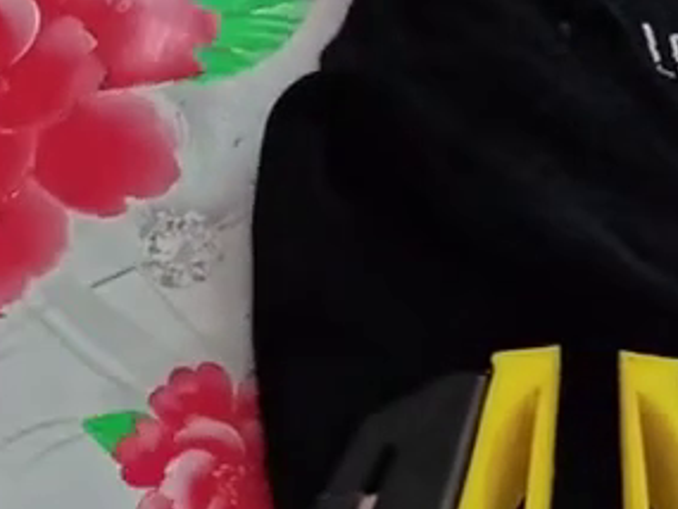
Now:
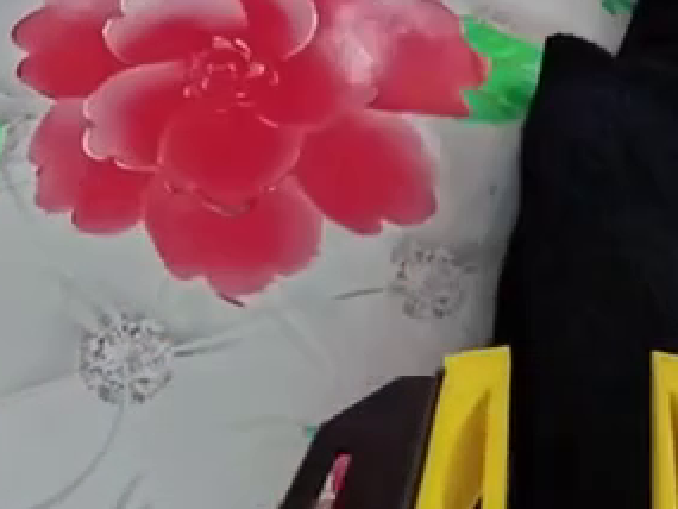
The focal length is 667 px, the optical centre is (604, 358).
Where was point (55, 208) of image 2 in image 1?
out of view
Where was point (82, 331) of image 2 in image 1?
out of view
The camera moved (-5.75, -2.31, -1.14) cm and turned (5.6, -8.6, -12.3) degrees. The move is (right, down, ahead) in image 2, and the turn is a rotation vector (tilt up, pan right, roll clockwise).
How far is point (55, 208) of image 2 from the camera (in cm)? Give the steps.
Same point in image 1: out of view, so can't triangulate
Depth by eye ~ 23.3 cm
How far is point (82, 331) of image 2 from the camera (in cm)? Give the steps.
Same point in image 1: out of view, so can't triangulate
Depth by eye ~ 23.0 cm
